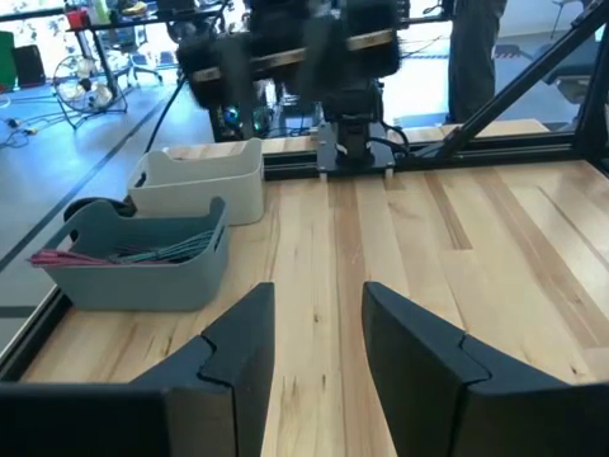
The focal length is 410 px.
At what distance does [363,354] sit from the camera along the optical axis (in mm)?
401

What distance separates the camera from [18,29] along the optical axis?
161.20 inches

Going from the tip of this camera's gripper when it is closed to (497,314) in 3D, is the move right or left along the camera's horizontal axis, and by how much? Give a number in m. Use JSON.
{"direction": "right", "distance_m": 0.193}

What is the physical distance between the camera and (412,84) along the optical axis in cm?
352.9

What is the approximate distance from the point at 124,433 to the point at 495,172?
723mm

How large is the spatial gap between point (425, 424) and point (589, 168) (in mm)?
733

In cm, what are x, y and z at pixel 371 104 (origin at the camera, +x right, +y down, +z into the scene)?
(10.3, -19.4, 65.1)

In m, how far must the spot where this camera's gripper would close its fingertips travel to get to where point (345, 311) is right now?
0.349

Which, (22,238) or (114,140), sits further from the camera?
(114,140)

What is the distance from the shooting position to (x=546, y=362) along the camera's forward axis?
377 mm

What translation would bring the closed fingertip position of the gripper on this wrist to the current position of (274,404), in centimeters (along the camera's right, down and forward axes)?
(-3.1, 13.7, 25.4)

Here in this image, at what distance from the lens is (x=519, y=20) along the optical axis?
156.08 inches

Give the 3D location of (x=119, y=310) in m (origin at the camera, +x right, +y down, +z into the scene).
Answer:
(-0.221, 0.098, 0.477)

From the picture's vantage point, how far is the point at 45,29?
4111 millimetres

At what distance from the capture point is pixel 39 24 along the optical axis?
4.092 m

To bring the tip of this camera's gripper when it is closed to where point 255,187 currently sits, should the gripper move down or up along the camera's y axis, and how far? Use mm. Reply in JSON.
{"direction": "up", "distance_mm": 78}

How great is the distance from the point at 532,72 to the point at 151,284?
0.592 metres

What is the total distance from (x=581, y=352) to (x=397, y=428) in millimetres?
388

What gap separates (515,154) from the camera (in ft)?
2.229

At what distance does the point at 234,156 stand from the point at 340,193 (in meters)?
0.184

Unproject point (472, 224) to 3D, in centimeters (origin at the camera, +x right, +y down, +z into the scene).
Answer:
(22.4, -0.6, 56.0)

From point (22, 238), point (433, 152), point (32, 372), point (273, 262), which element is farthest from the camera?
point (22, 238)

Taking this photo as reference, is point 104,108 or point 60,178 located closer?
point 60,178

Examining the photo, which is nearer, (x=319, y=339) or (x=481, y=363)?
(x=481, y=363)

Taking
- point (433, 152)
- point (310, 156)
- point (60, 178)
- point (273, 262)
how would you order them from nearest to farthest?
point (273, 262)
point (433, 152)
point (310, 156)
point (60, 178)

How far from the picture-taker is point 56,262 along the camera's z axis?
1.417 ft

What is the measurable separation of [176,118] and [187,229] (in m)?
3.285
